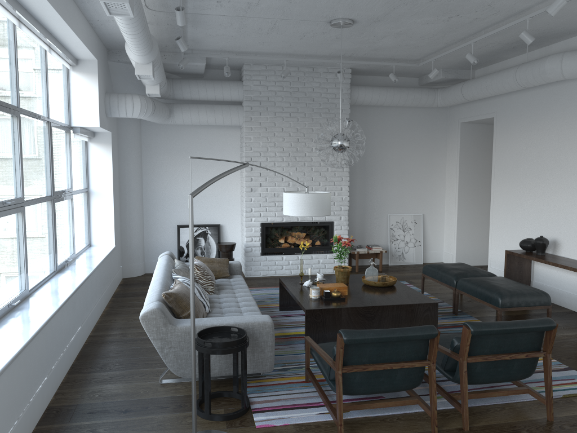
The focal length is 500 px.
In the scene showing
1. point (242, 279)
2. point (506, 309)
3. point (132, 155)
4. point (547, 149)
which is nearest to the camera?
point (506, 309)

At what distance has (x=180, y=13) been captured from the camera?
4.20 m

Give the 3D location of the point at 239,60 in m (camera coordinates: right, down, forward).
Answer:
(-0.71, -2.25, 7.23)

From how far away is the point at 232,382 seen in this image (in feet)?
12.0

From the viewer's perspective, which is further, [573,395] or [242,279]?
[242,279]

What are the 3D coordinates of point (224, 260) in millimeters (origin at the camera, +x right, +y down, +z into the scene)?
(-764, 522, 5972)

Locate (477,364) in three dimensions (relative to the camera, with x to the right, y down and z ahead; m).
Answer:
(1.25, 0.98, 3.31)

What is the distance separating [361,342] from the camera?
3018 millimetres

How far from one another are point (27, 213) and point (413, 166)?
71.0 feet

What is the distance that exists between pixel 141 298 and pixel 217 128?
3.00 metres

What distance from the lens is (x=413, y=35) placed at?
585cm

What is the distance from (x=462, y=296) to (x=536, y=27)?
3350mm

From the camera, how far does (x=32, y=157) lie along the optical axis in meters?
23.8

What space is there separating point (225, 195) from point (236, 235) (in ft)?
2.24

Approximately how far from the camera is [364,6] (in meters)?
4.79

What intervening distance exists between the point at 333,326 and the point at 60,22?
11.8 feet

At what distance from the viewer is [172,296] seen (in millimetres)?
3910

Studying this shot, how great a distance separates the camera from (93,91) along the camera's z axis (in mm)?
5879

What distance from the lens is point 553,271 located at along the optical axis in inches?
248

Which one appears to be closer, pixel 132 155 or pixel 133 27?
pixel 133 27

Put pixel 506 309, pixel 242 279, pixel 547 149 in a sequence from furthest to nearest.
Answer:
pixel 547 149 → pixel 242 279 → pixel 506 309

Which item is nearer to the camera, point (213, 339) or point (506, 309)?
point (213, 339)

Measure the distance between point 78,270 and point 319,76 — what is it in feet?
14.7
